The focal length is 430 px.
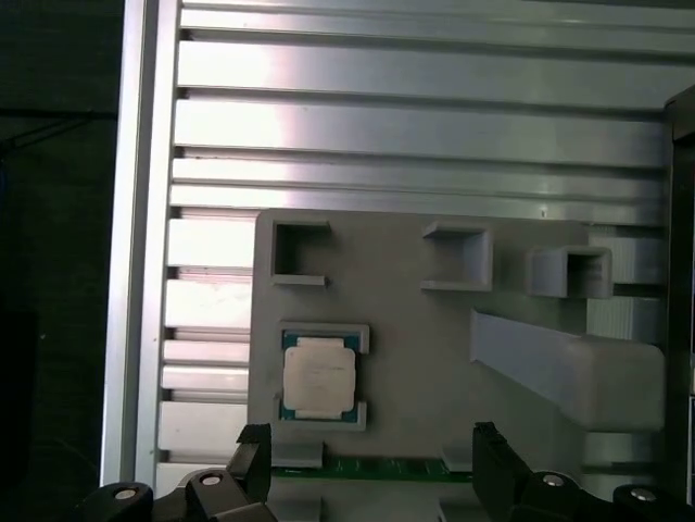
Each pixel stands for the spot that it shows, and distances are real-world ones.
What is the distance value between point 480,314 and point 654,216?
5.63 inches

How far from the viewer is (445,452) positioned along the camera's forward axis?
10.68 inches

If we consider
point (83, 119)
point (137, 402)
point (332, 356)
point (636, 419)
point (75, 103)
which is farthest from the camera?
point (75, 103)

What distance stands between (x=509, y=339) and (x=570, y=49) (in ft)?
0.691

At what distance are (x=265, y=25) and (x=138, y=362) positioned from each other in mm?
240

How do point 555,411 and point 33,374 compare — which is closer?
point 555,411

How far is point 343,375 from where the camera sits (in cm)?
26.0

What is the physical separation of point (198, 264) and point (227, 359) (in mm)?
65

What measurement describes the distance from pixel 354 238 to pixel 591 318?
168 millimetres

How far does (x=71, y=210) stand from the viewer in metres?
1.132

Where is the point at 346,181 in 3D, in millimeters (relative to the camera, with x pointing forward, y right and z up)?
(287, 1, 56)

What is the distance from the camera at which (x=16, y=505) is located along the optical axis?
1.097m

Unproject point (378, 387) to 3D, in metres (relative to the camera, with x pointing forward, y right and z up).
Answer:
(0.276, 0.021, -0.078)

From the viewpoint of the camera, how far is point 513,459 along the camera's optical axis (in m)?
0.118

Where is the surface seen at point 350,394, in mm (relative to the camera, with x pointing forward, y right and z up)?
(261, 3, -78)

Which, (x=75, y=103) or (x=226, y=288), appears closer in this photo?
(x=226, y=288)

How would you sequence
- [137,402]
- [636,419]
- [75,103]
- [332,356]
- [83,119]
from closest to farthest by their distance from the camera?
[636,419] → [332,356] → [137,402] → [83,119] → [75,103]

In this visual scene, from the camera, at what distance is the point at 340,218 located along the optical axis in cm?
28.0

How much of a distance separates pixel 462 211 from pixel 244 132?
154 mm

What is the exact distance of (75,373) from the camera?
1110 millimetres

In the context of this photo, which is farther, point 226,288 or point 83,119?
point 83,119

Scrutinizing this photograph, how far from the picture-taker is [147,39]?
0.286 meters

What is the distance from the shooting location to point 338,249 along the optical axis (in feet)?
0.914
